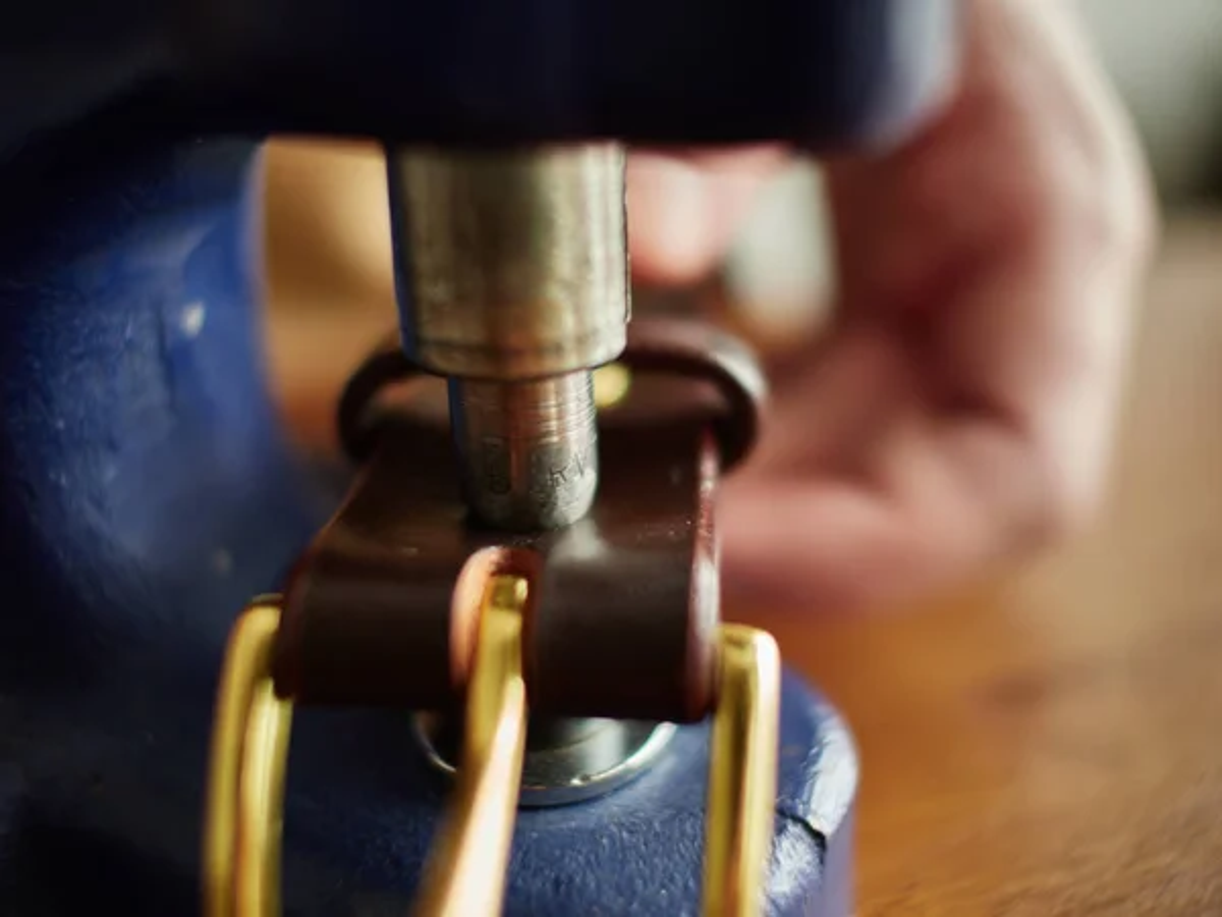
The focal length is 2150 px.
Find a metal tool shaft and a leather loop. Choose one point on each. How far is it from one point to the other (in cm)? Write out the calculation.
Metal tool shaft: at (514, 310), depth ≈ 13.7 cm
Leather loop: at (575, 573), depth ≈ 14.5 cm
Gap across the image ≈ 1.8 cm
Depth gap = 14.5 − 13.7 = 0.8 cm
Straight-line distance = √(gap across the image² + depth gap²) = √(1.8² + 0.8²) = 2.0 cm
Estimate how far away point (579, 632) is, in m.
0.143
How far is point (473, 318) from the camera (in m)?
0.138
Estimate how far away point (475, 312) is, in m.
0.138
